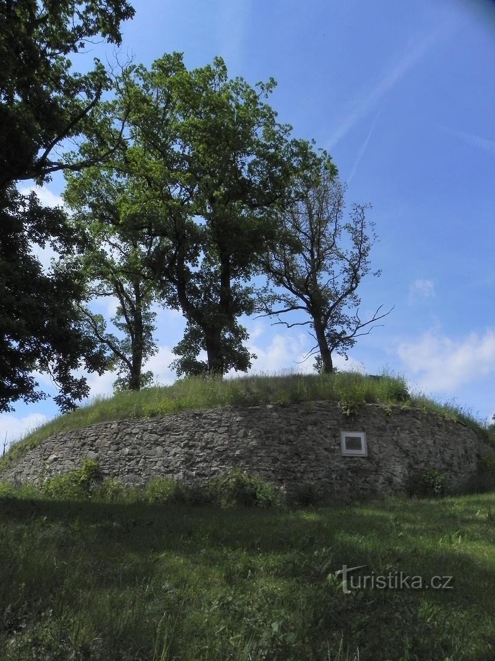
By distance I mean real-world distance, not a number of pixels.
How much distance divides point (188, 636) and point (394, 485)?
34.6 ft

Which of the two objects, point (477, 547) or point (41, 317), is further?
point (41, 317)

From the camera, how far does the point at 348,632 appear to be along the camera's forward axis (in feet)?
15.3

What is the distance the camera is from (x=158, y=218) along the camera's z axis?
69.7 feet

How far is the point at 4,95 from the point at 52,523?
10.3 metres

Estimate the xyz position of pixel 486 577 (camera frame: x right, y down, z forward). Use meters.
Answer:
(2.94, 3.04, 6.08)

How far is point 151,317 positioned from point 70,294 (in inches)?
677

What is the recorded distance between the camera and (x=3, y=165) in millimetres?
11891

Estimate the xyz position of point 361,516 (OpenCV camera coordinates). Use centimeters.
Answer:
(232, 379, 1008)

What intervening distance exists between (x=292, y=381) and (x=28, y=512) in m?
8.65

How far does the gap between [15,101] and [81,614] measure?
496 inches

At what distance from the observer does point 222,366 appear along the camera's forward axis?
72.1 feet

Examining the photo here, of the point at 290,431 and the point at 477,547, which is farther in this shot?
the point at 290,431

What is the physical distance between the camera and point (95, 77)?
14125 mm

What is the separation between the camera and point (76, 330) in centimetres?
1208

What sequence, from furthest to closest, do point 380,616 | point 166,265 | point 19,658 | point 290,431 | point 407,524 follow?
point 166,265 → point 290,431 → point 407,524 → point 380,616 → point 19,658

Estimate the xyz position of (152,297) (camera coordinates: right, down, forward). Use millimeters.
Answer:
(-5636, -1938, 29422)

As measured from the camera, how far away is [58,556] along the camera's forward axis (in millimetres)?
6016

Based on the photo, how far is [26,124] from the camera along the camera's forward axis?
39.6ft

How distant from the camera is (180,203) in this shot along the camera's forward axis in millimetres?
22234

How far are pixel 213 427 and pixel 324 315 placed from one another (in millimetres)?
13910

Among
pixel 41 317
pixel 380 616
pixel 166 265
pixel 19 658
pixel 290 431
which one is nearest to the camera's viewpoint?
pixel 19 658
